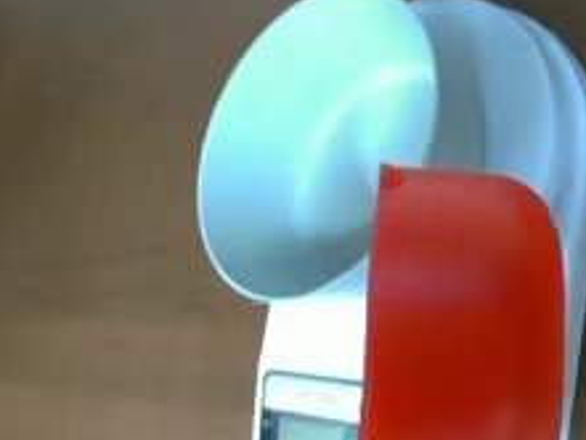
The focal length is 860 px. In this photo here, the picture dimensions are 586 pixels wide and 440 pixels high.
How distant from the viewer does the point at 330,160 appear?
0.37 m

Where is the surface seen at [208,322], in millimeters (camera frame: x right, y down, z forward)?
(-44, 55, 468)

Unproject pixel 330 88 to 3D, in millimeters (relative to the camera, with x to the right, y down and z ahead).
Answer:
(17, -54, 365)

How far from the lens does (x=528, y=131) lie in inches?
11.98

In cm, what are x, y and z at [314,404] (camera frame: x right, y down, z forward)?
(1.0, 7.9, 36.7)

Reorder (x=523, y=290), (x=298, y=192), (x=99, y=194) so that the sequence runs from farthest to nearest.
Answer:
(x=99, y=194)
(x=298, y=192)
(x=523, y=290)

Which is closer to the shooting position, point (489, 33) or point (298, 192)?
point (489, 33)

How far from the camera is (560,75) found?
1.044ft

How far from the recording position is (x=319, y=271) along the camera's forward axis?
0.34 m

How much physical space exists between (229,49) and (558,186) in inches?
10.77

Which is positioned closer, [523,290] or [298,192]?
[523,290]

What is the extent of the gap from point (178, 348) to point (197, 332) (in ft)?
0.06

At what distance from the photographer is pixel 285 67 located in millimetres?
357

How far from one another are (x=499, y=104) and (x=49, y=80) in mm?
457

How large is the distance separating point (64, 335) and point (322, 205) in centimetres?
26.9

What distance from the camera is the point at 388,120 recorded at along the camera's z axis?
35.0 cm

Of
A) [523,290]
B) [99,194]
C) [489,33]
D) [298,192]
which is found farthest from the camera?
[99,194]

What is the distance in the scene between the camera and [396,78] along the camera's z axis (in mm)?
349

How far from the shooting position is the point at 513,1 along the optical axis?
0.38 meters

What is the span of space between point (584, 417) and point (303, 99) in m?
0.17

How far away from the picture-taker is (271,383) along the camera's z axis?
38.8 cm
